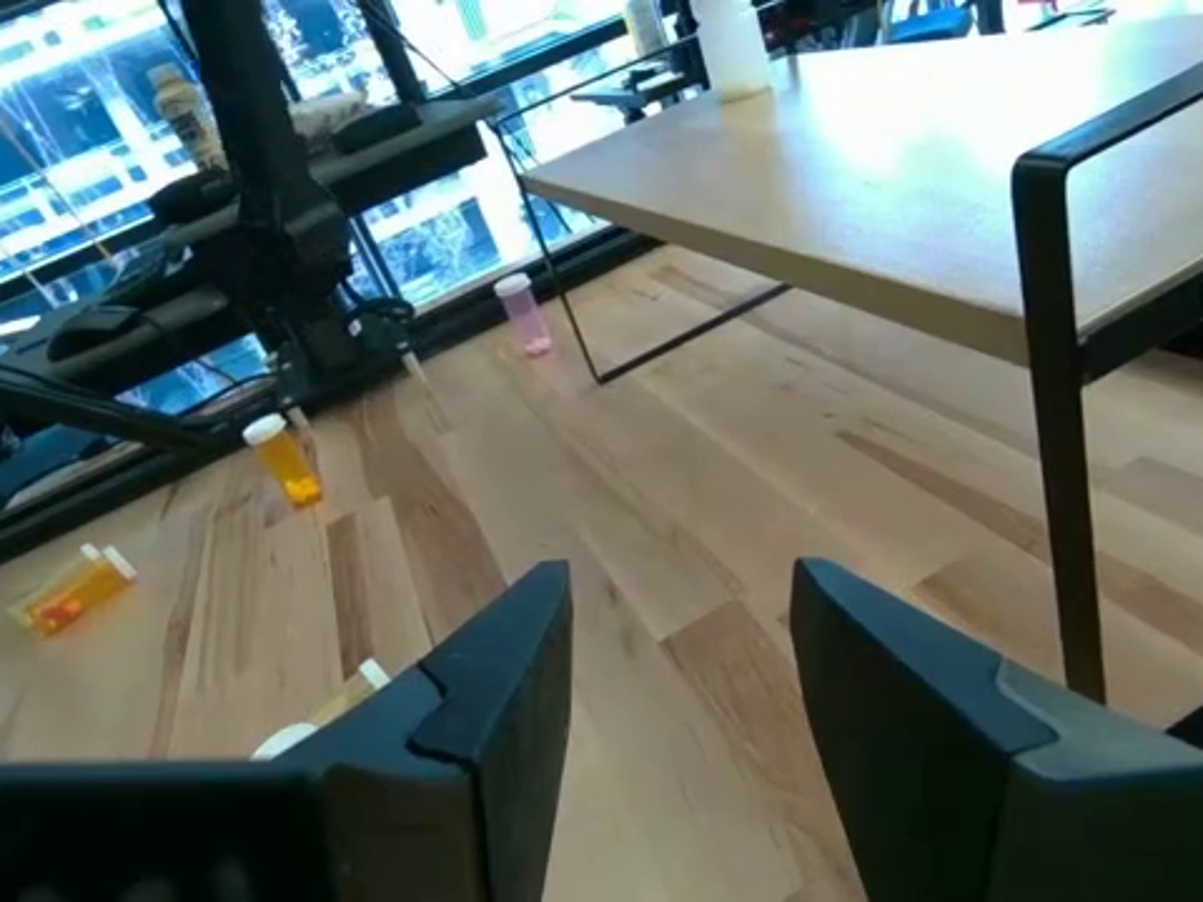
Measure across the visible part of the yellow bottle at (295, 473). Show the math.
True size ≈ 6.7 cm
Edges: (259, 421), (317, 503)
Size in pixels = √((317 − 259)² + (503 − 421)²) = 100 px
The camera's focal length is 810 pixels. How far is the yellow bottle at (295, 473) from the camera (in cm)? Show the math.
Depth = focal length × true size / size in pixels = 810 × 6.7 / 100 = 54.3 cm
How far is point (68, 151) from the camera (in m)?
3.018
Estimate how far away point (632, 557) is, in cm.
38.0
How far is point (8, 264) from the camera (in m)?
3.072
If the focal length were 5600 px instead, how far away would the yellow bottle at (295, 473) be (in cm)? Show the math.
Depth = focal length × true size / size in pixels = 5600 × 6.7 / 100 = 375.2 cm
